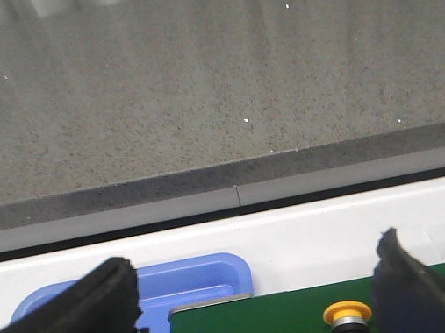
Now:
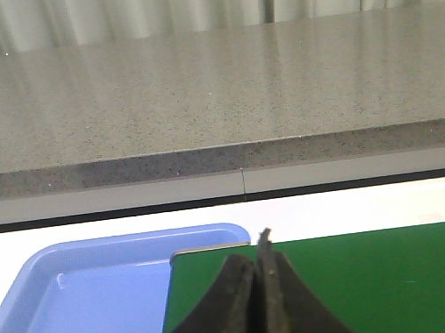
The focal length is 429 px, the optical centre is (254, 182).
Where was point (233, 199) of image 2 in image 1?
[228, 213]
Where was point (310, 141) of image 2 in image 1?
[308, 153]
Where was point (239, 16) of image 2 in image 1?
out of view
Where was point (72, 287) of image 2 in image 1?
out of view
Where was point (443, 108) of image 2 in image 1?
out of view
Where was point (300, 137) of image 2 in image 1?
[297, 150]
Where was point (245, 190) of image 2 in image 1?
[240, 203]
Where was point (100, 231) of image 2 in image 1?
[89, 260]
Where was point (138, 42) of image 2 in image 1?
[106, 12]
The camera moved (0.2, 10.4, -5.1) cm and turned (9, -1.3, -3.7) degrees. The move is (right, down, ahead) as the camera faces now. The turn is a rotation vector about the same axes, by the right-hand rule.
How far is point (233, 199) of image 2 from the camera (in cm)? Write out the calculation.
Match in image 1: (228, 213)
Lens distortion: small
Corrected for the turn = (228, 213) rotated by (-9, 1.3, 3.7) degrees = (233, 280)
Shift in y = 280 - 199 = 81 px
Pixels from centre = 280 - 182 = 98 px
Depth = (focal length * move down - pixels from centre * move ahead) / shift = (429 * 10.4 - 98 * (-5.1)) / 81 = (4461.6 - (-499.8)) / 81 = 4961.4 / 81 = 61.3 cm
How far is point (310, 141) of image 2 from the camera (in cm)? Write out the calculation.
Match in image 1: (308, 153)
Lens distortion: small
Corrected for the turn = (308, 153) rotated by (-9, 1.3, 3.7) degrees = (318, 224)
Shift in y = 224 - 141 = 83 px
Pixels from centre = 224 - 182 = 42 px
Depth = (focal length * move down - pixels from centre * move ahead) / shift = (429 * 10.4 - 42 * (-5.1)) / 83 = (4461.6 - (-214.2)) / 83 = 4675.8 / 83 = 56.3 cm
